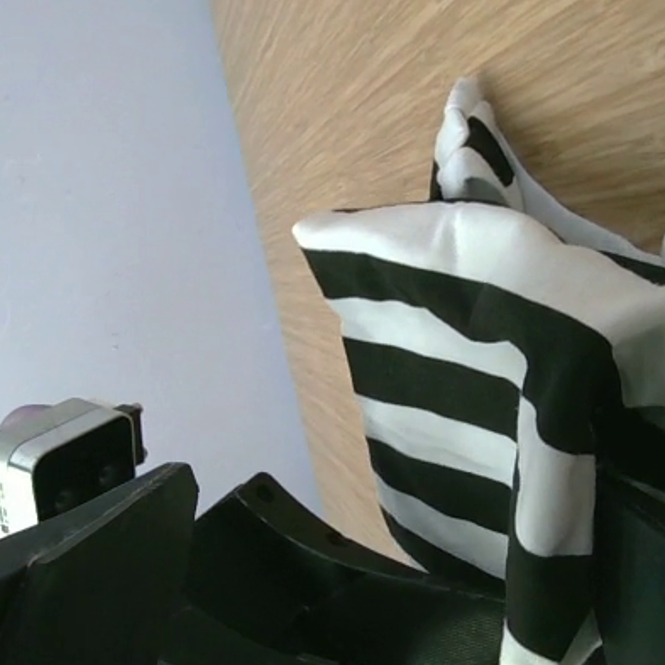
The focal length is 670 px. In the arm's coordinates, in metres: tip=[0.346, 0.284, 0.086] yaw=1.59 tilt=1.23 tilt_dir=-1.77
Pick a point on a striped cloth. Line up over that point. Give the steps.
Striped cloth: pixel (530, 352)
Going straight down, the gripper lands at: (643, 417)
Gap right in the image ≈ 0.013 m, ignoring height (the point only appears left of the landing spot because of the viewpoint)
Gap up in the image ≈ 0.038 m
Image right, in the arm's axes = (cos(yaw), sin(yaw)) = (cos(1.59), sin(1.59)) = (-0.019, 1.000)
Image up, in the arm's axes = (-sin(yaw), cos(yaw)) = (-1.000, -0.019)
Move = gap right * image right + gap up * image up = 0.013 * (-0.019, 1.000) + 0.038 * (-1.000, -0.019) = (-0.038, 0.012) m
New position = tip + move = (0.346, 0.284) + (-0.038, 0.012) = (0.308, 0.296) m
Length of the move = sqrt((-0.038)^2 + 0.012^2) = 0.040 m
Lined up before moving (within 0.02 m)? 0.040 >= 0.02, so no
